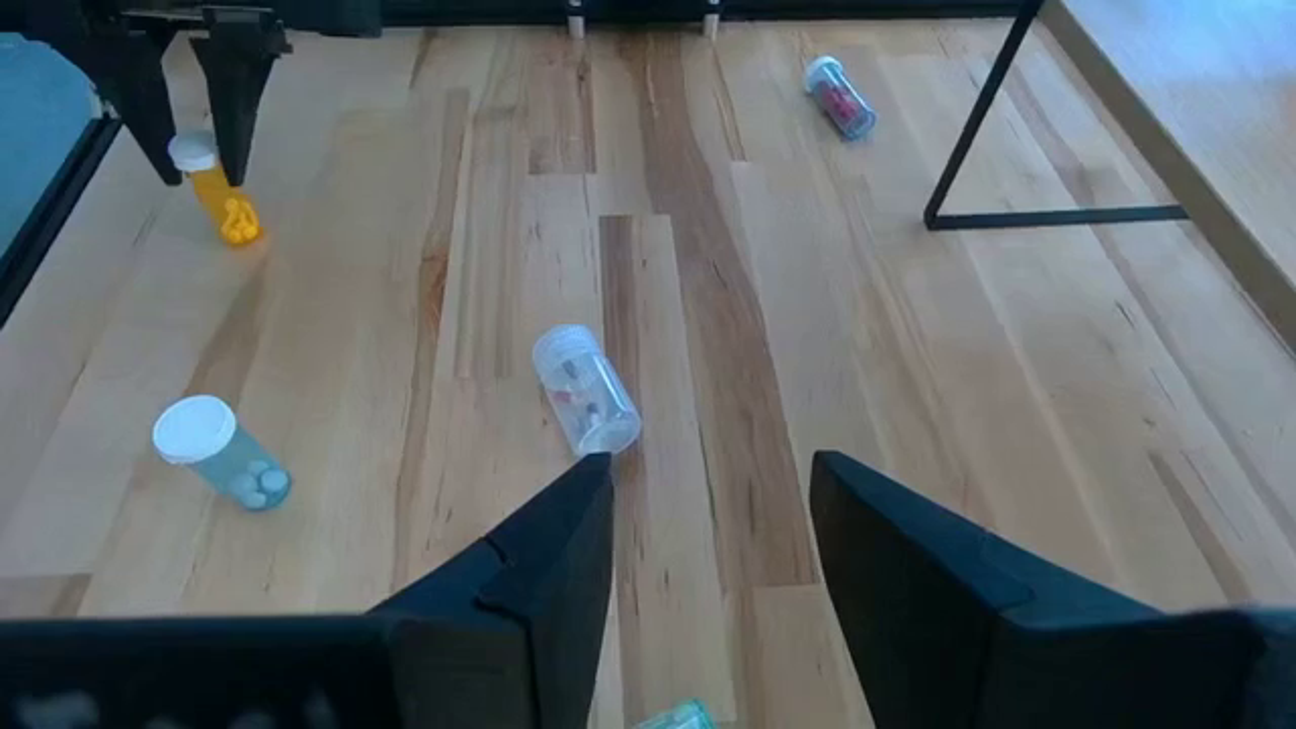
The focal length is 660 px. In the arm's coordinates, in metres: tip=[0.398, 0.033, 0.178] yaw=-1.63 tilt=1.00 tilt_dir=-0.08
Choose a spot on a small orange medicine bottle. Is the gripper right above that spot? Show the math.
Small orange medicine bottle: at (225, 209)
Where the gripper would land: (679, 691)
Gap right in the picture ≈ -0.247 m
Gap up in the picture ≈ 0.232 m
Picture right, in the arm's axes = (cos(yaw), sin(yaw)) = (cos(-1.63), sin(-1.63)) = (-0.059, -0.998)
Picture up, in the arm's axes = (-sin(yaw), cos(yaw)) = (0.998, -0.059)
Move = gap right * picture right + gap up * picture up = -0.247 * (-0.059, -0.998) + 0.232 * (0.998, -0.059) = (0.246, 0.233) m
New position = tip + move = (0.398, 0.033) + (0.246, 0.233) = (0.644, 0.266) m
Distance to move = sqrt(0.246^2 + 0.233^2) = 0.339 m
Lined up (within 0.02 m)? 0.339 >= 0.02, so no
